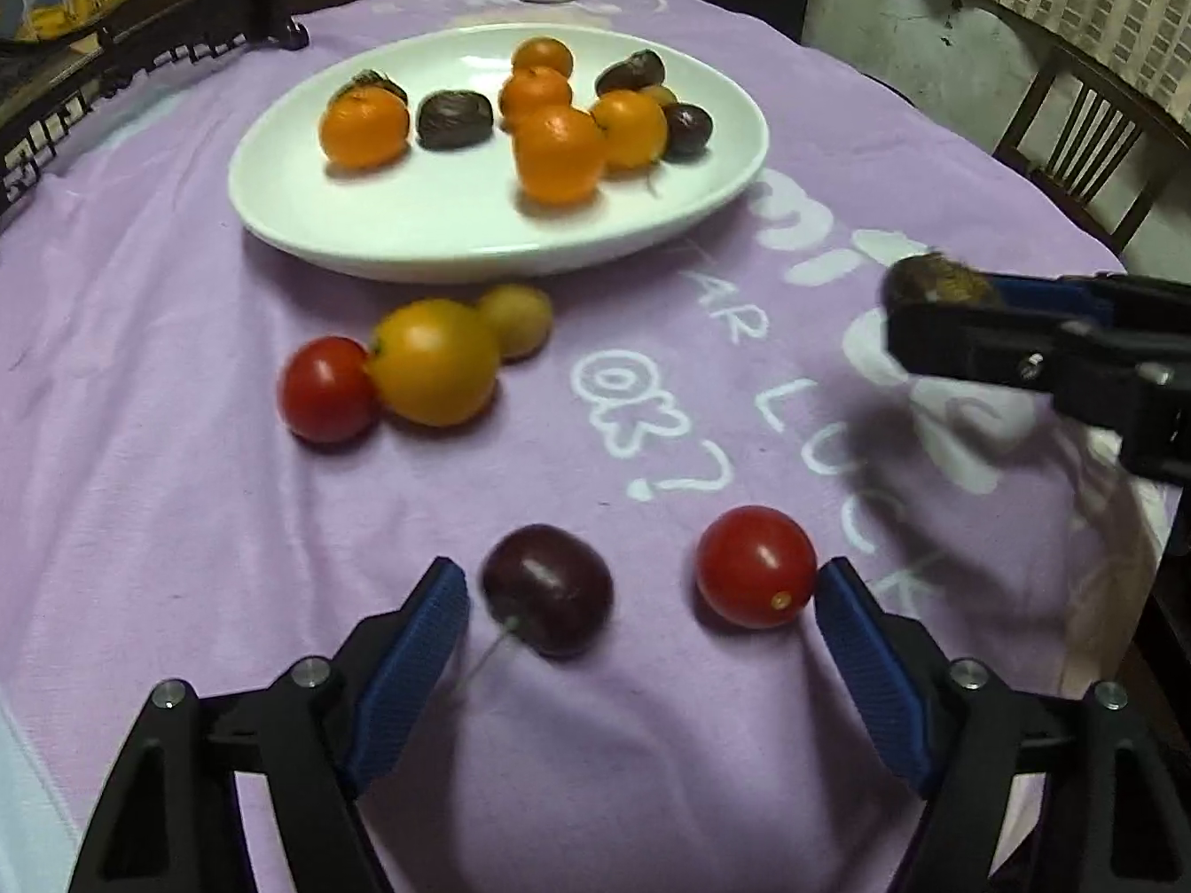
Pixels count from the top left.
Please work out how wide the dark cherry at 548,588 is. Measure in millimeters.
30 mm

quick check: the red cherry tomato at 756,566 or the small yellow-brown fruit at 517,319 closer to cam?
The red cherry tomato

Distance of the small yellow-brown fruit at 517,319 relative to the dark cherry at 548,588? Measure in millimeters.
83 mm

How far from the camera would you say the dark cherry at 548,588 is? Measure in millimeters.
110 mm

